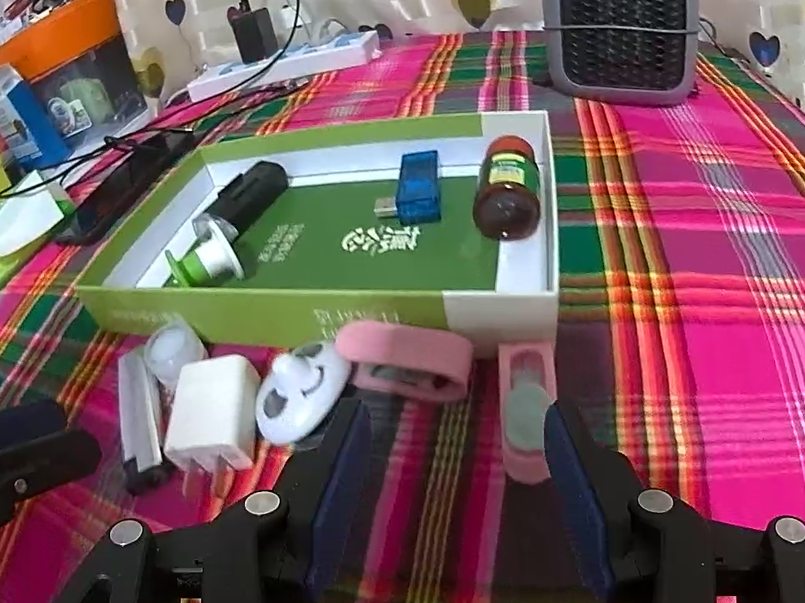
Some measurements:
Prompt: In 'the white power strip is ___ the camera than the bottle at x=505, y=200', which phrase, closer to or farther from, would make the sentence wrong?
Response: closer to

Prompt: Assuming the lens faces south, is the white power strip west or east of the bottle at x=505, y=200?
Response: east

Prompt: Rotate this picture by 180°. Which side is the grey fan heater on relative to the white power strip, left or right?
Response: left

Prompt: If you rescaled a life-size picture of the bottle at x=505, y=200 to the real size of the grey fan heater, would it get bigger?
Response: yes

Prompt: If they were exactly equal in size, which would fill more of the frame: the bottle at x=505, y=200 or the white power strip?
Response: the bottle

Prompt: Laying a cloth over one half of the frame, left or right, which half leaves the grey fan heater uncovered?
Response: left

